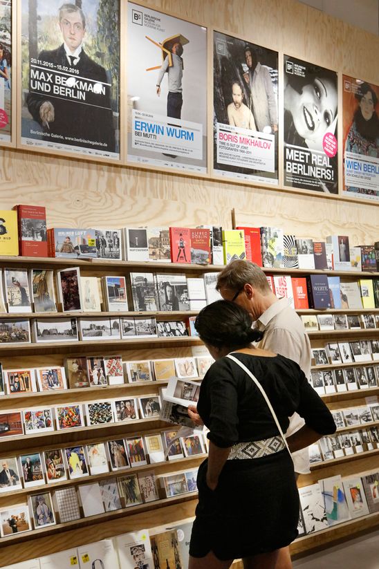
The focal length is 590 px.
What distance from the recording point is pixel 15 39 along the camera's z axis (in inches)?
134

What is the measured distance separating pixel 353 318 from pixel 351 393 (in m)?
0.61

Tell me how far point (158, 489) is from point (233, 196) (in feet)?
7.03

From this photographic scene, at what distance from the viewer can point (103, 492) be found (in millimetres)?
3426

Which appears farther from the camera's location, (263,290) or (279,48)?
(279,48)

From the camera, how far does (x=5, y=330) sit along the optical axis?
124 inches

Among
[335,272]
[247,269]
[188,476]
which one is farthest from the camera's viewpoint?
[335,272]

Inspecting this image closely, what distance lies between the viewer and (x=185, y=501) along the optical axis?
12.7ft

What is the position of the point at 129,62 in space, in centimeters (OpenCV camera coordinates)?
(-40, -147, 390)

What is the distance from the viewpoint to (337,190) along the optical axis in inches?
200

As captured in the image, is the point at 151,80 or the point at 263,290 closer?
the point at 263,290

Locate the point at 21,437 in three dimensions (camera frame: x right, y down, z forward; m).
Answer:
(-0.89, 0.81, 3.13)

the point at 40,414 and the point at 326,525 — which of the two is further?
the point at 326,525

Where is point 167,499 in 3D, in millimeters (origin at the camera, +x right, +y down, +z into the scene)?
(-139, 1326, 3635)

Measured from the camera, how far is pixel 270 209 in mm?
4633

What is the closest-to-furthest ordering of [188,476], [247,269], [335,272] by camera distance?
[247,269]
[188,476]
[335,272]

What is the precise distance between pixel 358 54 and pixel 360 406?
3157mm

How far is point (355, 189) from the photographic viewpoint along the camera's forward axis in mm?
5250

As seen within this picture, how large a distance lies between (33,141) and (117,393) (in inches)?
62.9

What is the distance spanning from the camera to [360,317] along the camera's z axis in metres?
4.90

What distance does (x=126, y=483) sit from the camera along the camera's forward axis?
3.53m

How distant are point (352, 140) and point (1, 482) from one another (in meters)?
4.00

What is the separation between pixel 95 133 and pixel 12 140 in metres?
0.55
